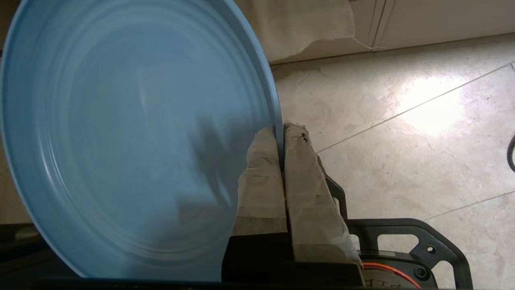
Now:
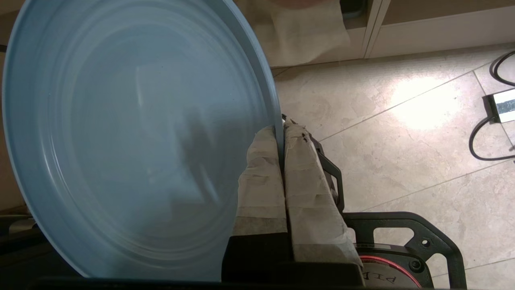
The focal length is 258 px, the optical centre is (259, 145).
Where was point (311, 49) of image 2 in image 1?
[301, 30]
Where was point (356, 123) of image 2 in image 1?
[362, 130]
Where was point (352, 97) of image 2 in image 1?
[358, 99]
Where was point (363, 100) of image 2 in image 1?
[370, 102]
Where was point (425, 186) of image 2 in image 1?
[450, 208]
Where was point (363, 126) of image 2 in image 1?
[371, 133]
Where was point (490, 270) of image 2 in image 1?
out of view
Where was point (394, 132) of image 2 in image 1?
[409, 141]
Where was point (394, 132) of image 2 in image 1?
[410, 141]
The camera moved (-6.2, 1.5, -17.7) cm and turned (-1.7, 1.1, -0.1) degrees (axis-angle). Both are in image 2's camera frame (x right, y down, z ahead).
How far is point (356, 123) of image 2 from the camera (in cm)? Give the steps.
Match in image 1: (362, 130)
Lens distortion: small
With the camera's turn undone = (362, 130) rotated by (1.7, -1.1, 0.1) degrees = (357, 123)
Shift in x = 357 - 356 = 1 px, too small to triangulate
Depth by eye ~ 102.6 cm
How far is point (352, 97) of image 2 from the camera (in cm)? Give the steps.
Match in image 1: (358, 99)
Lens distortion: small
With the camera's turn undone = (358, 99) rotated by (1.7, -1.1, 0.1) degrees = (353, 92)
Shift in y = 92 - 97 = -5 px, too small to triangulate
Depth by eye ~ 102.0 cm
